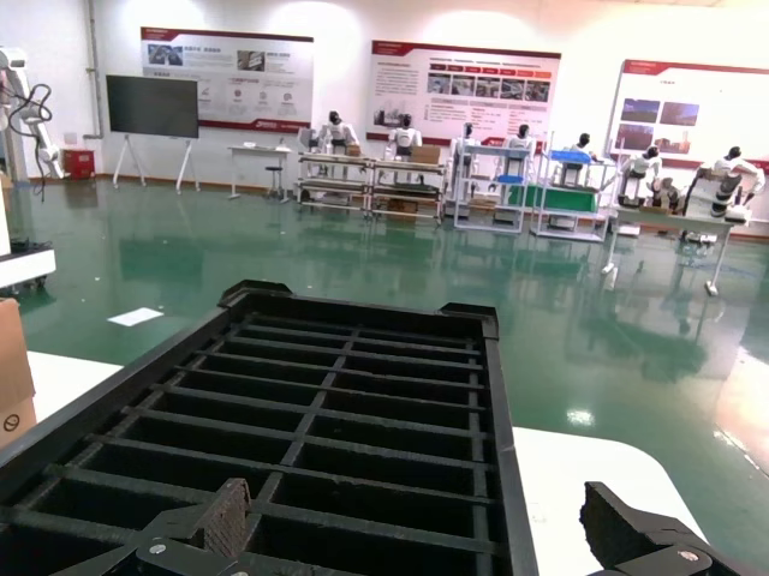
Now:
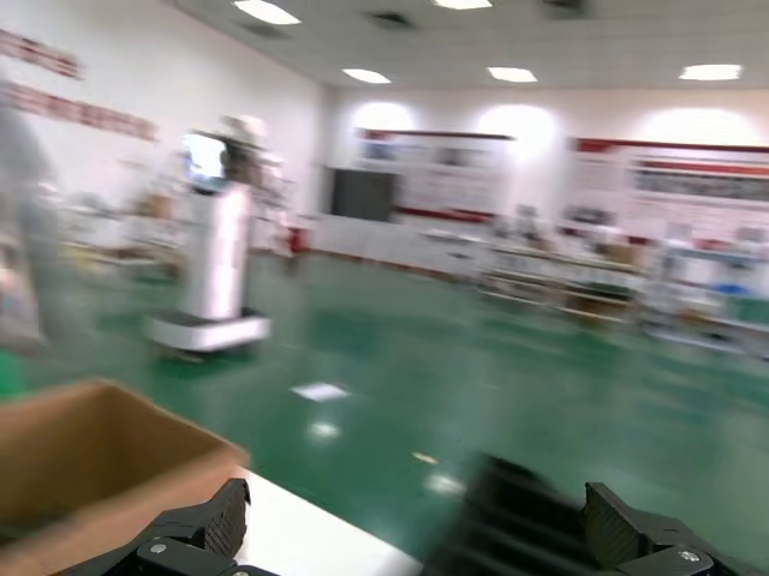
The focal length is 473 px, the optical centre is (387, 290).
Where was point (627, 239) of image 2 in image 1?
[426, 140]
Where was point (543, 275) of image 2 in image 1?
[355, 180]
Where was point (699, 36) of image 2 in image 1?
out of view
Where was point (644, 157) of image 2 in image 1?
[437, 60]
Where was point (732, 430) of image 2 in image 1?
[508, 291]
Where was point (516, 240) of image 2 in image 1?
[327, 148]
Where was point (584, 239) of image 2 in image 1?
[389, 143]
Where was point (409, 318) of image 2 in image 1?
[227, 235]
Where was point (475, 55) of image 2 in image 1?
out of view
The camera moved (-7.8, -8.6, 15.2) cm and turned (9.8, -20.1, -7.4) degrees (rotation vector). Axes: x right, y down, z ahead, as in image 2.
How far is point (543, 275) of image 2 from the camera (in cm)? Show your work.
In image 1: (355, 180)
Lens distortion: small
Without the rotation = (355, 180) rotated by (-9.8, 20.1, 7.4) degrees = (533, 268)
Shift in x = 533 − 543 = -10 px
Pixels from centre = 533 − 387 = 146 px
Depth = (focal length × move right − pixels from centre × move ahead) ÷ shift = (473 × (-7.8) − 146 × 15.2) ÷ (-10) = (-3689.4 − 2219.2) ÷ (-10) = -5908.6 ÷ (-10) = 590.9 cm
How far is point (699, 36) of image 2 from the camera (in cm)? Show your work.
In image 1: out of view, so can't triangulate
Estimated depth ≈ 449.6 cm
